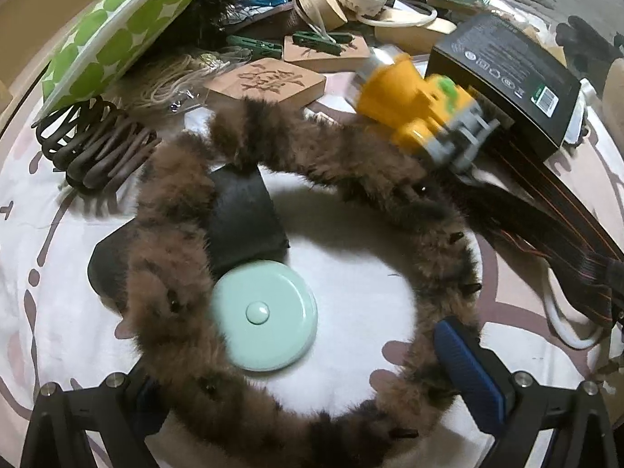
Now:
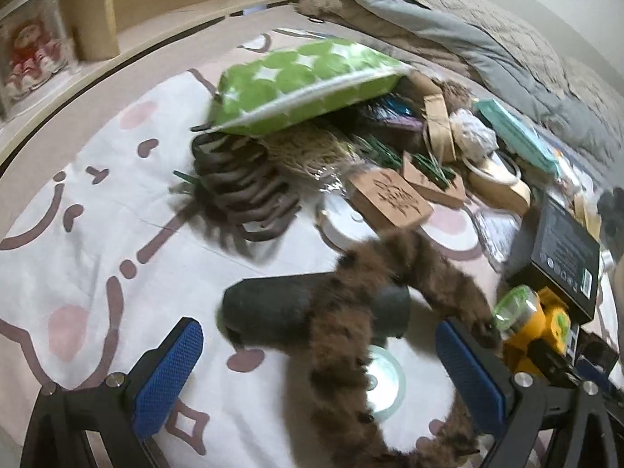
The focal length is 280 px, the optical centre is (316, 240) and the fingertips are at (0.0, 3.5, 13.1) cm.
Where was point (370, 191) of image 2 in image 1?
[231, 86]
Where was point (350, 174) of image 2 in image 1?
[206, 81]
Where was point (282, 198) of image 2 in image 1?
[133, 139]
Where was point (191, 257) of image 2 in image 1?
[73, 240]
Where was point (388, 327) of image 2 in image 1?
[257, 238]
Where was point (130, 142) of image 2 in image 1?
[23, 167]
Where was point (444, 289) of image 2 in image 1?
[324, 156]
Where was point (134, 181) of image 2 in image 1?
[31, 198]
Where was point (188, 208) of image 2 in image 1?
[69, 195]
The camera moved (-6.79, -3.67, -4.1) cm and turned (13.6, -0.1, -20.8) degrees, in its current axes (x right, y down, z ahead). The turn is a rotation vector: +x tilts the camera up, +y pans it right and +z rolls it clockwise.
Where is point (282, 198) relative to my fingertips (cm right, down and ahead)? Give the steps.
In image 1: (133, 139)
Lens distortion: too large to triangulate
Depth by eye ≈ 19.8 cm
Right of the camera = (x - centre x) · depth / focal length = (282 - 316) · 19.8 / 280 = -2.4 cm
Down from the camera = (y - centre y) · depth / focal length = (198 - 240) · 19.8 / 280 = -3.0 cm
Offset = (right, down, depth) - fingertips = (-2.4, -3.0, 19.8) - (0.0, 3.5, 13.1) = (-2.4, -6.5, 6.7) cm
Would the fingertips close on that exact spot? no
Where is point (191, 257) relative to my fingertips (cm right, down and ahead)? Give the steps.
In image 1: (73, 240)
Lens distortion: too large to triangulate
Depth by eye ≈ 17.4 cm
Right of the camera ≈ -8.4 cm
Down from the camera ≈ 1.1 cm
Offset = (right, down, depth) - fingertips = (-8.4, 1.1, 17.4) - (0.0, 3.5, 13.1) = (-8.4, -2.4, 4.3) cm
Would the fingertips close on that exact spot? no
